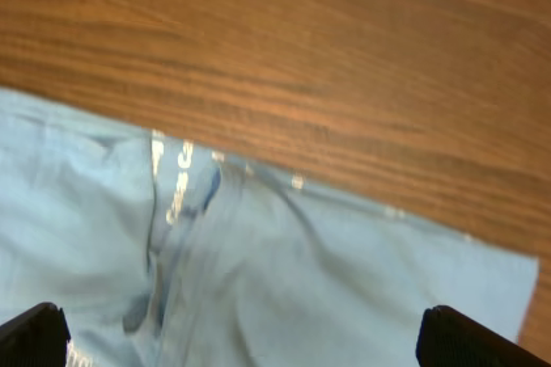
The distance from the gripper fingertips to the blue T-shirt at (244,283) is what? No need to be exact. Answer: The fingertips are 0.19 metres from the blue T-shirt.
